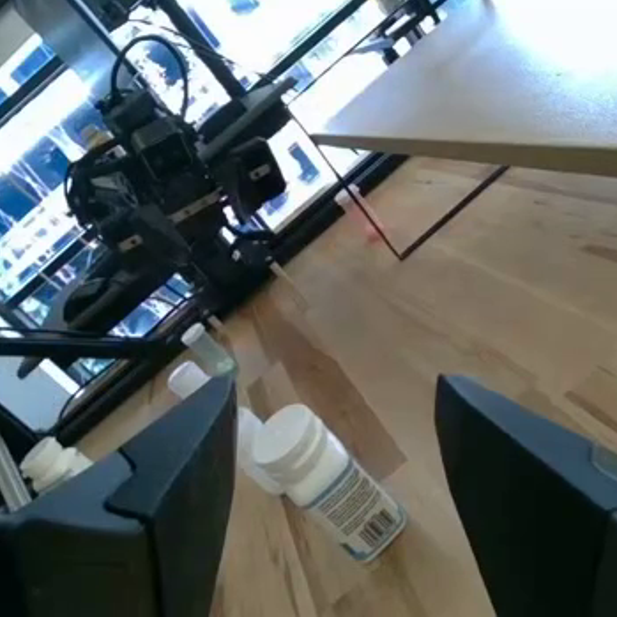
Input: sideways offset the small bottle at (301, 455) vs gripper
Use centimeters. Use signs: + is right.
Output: -0.5
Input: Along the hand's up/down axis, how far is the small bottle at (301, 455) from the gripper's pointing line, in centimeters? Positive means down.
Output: 11.5
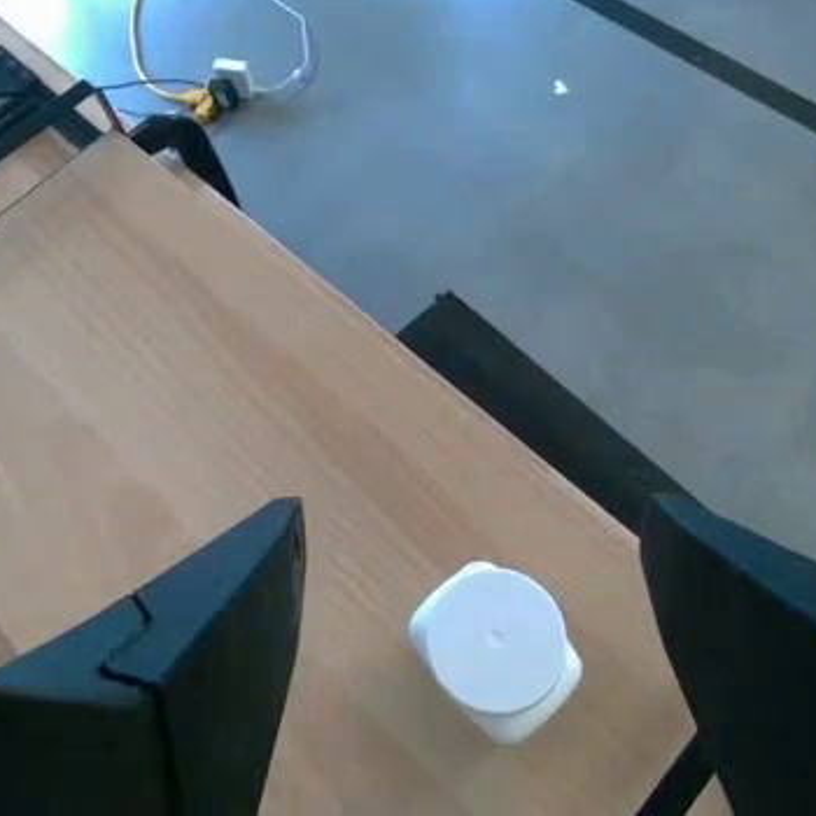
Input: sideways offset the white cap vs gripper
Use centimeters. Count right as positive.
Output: 1.2
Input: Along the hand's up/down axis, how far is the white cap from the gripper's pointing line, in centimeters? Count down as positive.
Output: 7.7
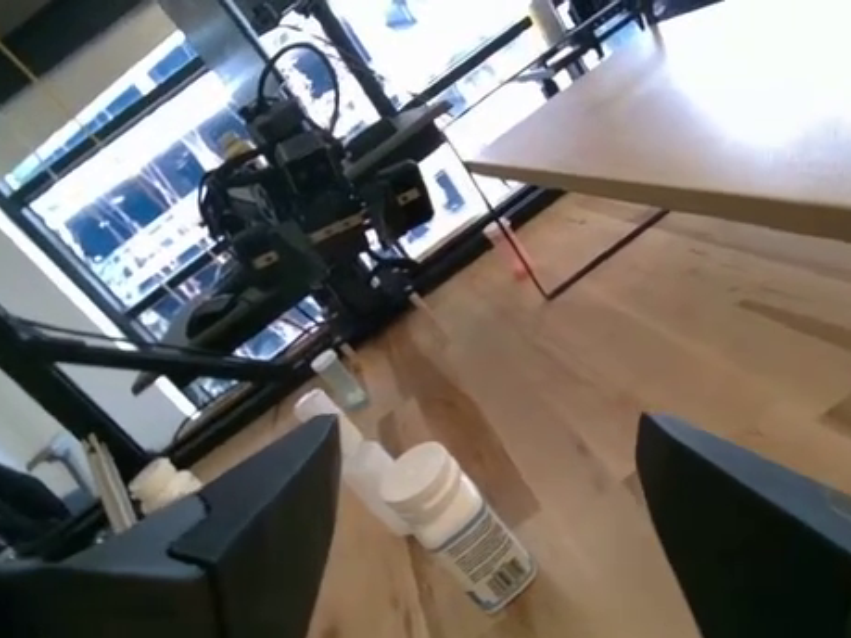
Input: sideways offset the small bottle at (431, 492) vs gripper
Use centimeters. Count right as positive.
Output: -1.5
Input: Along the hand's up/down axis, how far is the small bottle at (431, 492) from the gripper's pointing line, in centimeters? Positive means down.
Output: 11.2
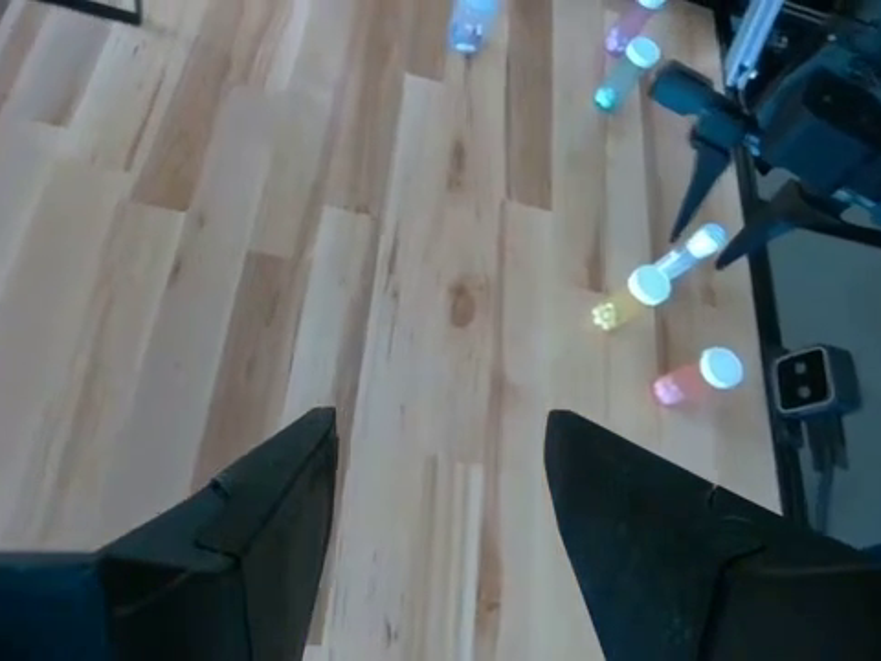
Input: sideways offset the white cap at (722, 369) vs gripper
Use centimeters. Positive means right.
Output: 19.8
